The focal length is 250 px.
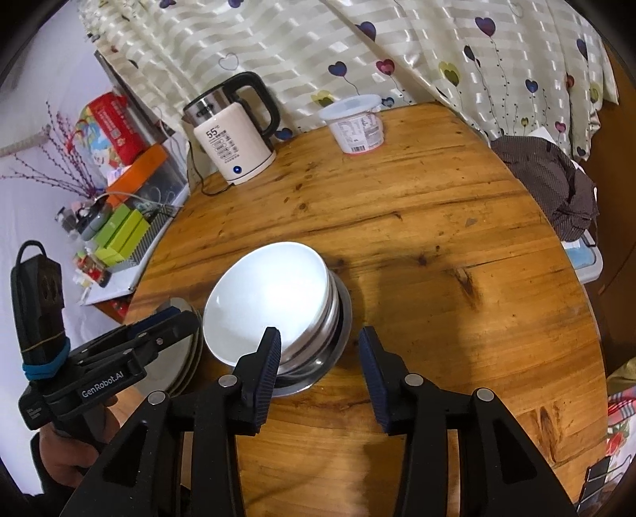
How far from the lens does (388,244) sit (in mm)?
261

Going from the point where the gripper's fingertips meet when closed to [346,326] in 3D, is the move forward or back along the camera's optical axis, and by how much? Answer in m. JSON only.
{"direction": "forward", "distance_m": 0.051}

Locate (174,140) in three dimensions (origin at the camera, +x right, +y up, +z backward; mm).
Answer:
(-507, 461, -671)

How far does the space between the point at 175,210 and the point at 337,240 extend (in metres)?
0.65

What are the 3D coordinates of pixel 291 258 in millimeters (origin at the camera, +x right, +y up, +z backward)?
(-21, 10, -202)

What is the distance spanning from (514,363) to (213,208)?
23.41 inches

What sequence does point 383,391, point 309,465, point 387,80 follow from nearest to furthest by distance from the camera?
point 383,391, point 309,465, point 387,80

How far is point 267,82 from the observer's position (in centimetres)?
45.7

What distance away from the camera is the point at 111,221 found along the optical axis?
0.53 meters

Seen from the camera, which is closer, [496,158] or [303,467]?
[303,467]

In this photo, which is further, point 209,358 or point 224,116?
point 224,116

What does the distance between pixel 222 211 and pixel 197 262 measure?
0.455 feet

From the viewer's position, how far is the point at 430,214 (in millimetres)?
260

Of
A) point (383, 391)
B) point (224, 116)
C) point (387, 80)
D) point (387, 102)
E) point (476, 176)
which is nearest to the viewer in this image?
point (383, 391)

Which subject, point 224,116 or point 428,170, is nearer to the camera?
point 428,170

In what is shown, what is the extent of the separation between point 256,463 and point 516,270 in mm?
304

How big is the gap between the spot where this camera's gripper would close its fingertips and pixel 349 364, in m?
0.09

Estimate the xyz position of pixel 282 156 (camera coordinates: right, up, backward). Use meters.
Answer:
(-0.083, 0.275, -0.539)

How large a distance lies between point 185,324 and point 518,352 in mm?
266

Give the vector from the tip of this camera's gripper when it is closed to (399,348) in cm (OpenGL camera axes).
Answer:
(6.8, -2.9, -6.1)

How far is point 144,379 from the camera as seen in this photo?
0.814ft

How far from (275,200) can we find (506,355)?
1.319ft

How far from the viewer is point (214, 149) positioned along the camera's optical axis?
1.532 ft

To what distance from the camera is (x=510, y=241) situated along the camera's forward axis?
195mm

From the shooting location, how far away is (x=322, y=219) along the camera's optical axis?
1.084 ft

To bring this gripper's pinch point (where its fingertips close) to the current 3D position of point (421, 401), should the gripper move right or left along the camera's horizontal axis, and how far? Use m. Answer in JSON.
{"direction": "right", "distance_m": 0.032}

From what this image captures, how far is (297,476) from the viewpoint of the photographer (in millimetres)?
152
